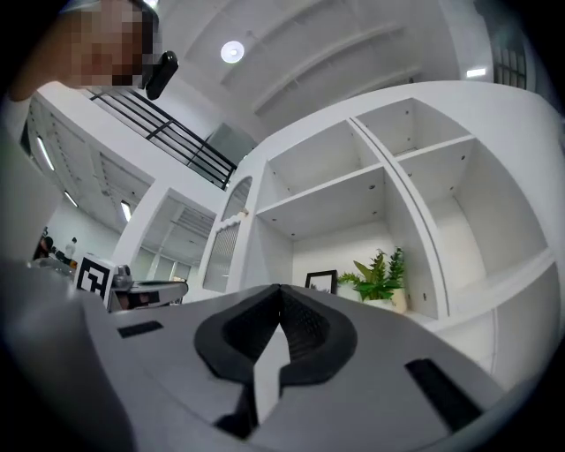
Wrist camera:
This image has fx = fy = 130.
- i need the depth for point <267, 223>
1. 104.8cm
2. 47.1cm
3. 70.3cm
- 2
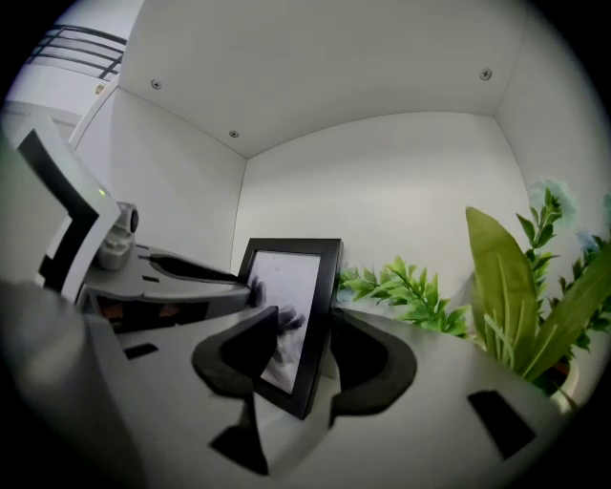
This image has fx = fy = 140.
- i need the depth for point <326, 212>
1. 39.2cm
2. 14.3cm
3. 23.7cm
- 2
